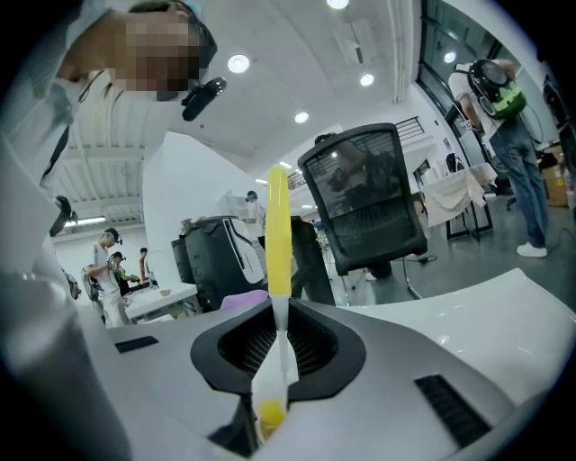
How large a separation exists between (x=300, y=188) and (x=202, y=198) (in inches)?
187.21

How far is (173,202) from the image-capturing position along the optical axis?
75.08 inches

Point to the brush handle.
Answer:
(276, 234)

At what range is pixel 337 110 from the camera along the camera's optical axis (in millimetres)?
4369

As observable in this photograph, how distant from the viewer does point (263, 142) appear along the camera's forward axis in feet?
18.848

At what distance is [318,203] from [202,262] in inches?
45.92

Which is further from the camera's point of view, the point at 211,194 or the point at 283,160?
the point at 283,160

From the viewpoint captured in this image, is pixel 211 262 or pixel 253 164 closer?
pixel 211 262

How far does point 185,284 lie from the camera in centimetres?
91.1

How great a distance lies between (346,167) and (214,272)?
1.298 meters

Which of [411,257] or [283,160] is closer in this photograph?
[411,257]

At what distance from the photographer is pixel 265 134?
5269mm

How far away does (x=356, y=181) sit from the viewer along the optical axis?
0.543m

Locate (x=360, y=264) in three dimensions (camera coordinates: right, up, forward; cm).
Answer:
(33.0, -15.4, 55.7)

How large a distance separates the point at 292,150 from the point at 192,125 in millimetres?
4480

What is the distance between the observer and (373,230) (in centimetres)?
57.2

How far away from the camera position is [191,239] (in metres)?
1.207

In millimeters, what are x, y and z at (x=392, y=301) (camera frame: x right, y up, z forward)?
(711, -479, 715)
